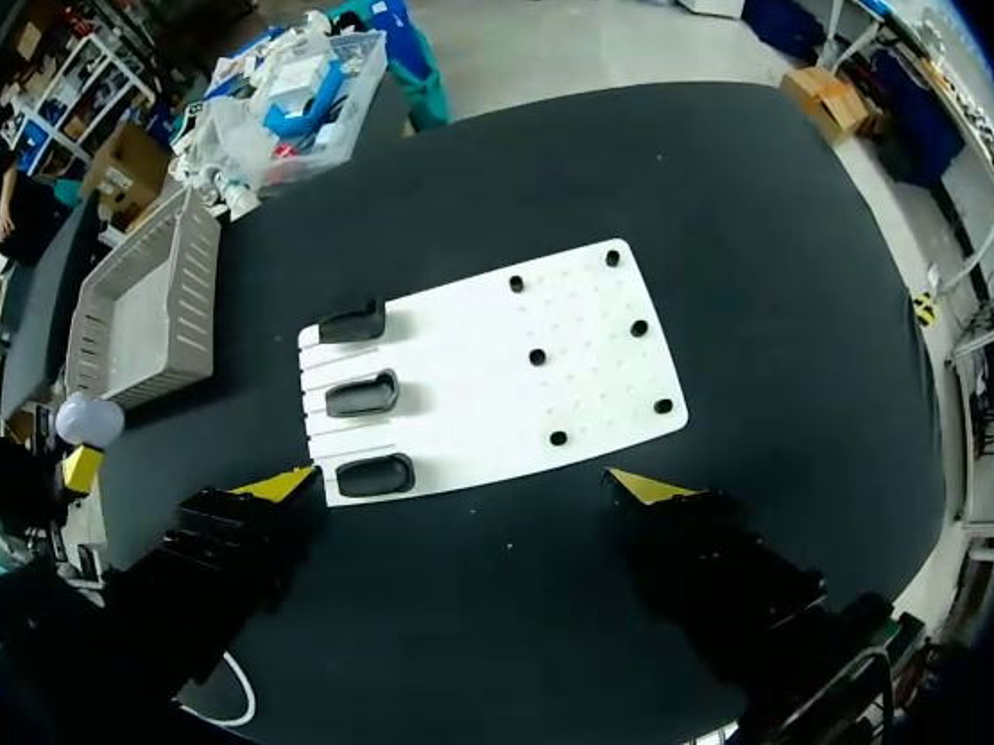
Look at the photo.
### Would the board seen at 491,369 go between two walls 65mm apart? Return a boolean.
false

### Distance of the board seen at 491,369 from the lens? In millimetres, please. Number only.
282

